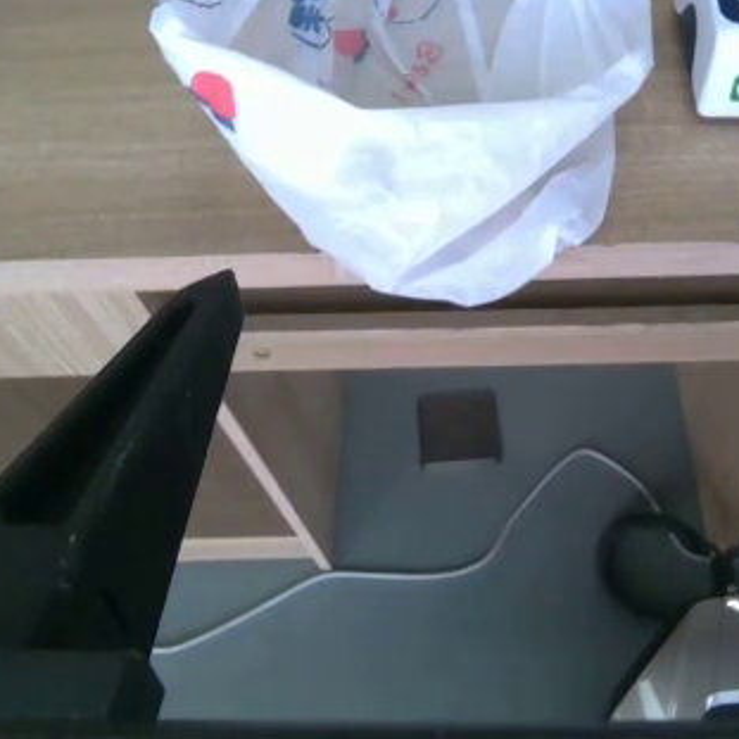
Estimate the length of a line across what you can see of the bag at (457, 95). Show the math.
Physical span ~ 22.3 cm
Opposite edges: (193, 95), (633, 95)
Span in the image = 633 - 193 = 440 px
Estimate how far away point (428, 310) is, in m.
0.512
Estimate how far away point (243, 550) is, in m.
1.009
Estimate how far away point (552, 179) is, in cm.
40.5
